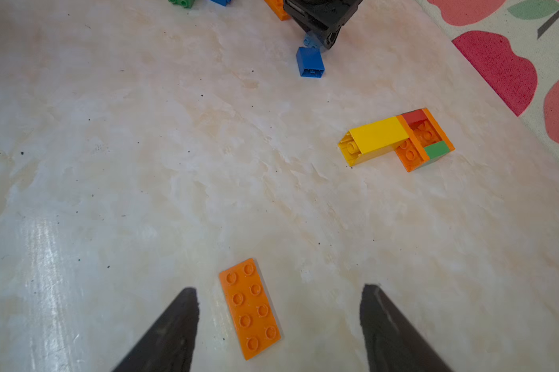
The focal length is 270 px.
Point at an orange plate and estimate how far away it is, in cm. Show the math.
Pixel: (250, 308)
Edges: (231, 315), (269, 302)
Span in the image = √((269 - 231)² + (315 - 302)²) = 40 px
Actual span ≈ 3.3 cm
Depth = focal length × actual span / span in the image = 270 × 3.3 / 40 = 22.3 cm
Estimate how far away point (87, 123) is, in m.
0.27
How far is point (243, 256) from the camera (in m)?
0.25
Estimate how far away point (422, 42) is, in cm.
50.1
